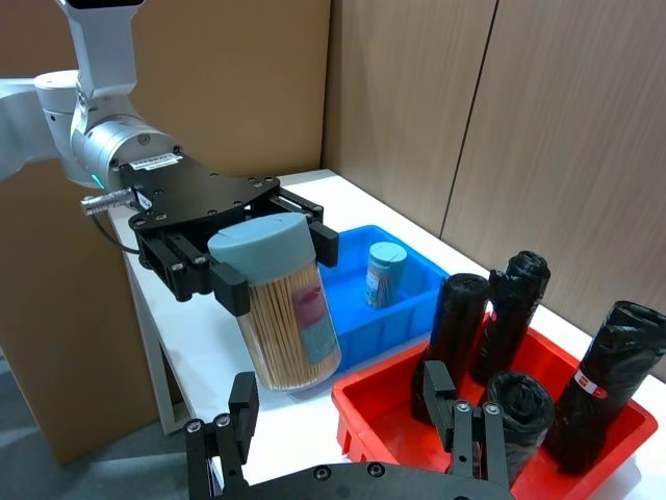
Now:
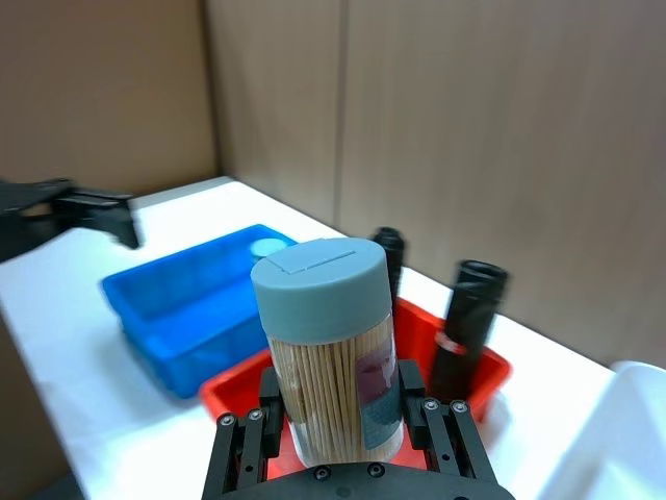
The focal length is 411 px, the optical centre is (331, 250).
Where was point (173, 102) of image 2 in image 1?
[292, 94]
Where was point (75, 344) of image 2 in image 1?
[197, 317]
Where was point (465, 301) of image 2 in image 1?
[623, 345]
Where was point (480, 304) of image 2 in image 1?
[638, 352]
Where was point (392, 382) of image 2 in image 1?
on the gripper
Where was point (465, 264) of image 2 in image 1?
[625, 305]
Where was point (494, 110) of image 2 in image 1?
[659, 140]
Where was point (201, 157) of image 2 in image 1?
[307, 149]
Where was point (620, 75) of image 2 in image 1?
out of view
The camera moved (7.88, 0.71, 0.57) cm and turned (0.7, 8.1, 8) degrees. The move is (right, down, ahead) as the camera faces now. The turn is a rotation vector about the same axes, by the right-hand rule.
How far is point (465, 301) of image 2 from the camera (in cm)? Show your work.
Same point in image 1: (623, 345)
Lens distortion: small
Without the rotation = (623, 345) rotated by (-0.7, -8.1, -8) degrees = (553, 308)
Disparity in x = 553 - 465 = 88 px
Pixels from centre = 553 - 331 = 222 px
Depth = (focal length * move right - pixels from centre * move ahead) / disparity = (411 * 7.88 - 222 * 0.57) / 88 = (3238.68 - 126.54) / 88 = 3112.14 / 88 = 35.4 cm
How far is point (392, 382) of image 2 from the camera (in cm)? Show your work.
Same point in image 1: it moves with the camera, so can't triangulate
Depth by eye ~ 13.9 cm
